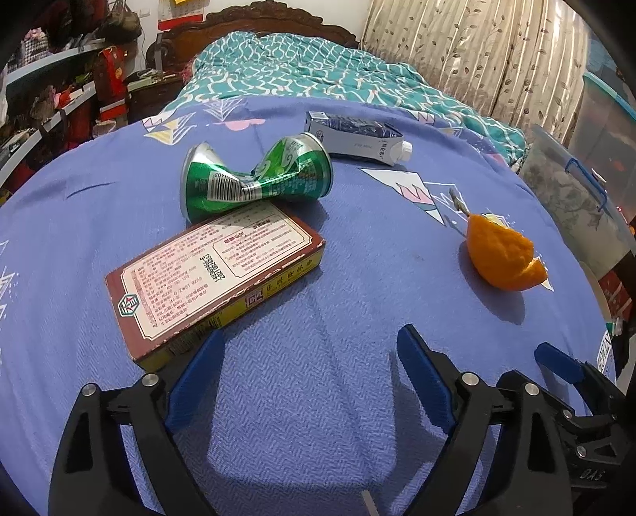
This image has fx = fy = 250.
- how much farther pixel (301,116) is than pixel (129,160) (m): 0.134
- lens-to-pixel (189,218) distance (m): 0.137
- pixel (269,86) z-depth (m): 0.645
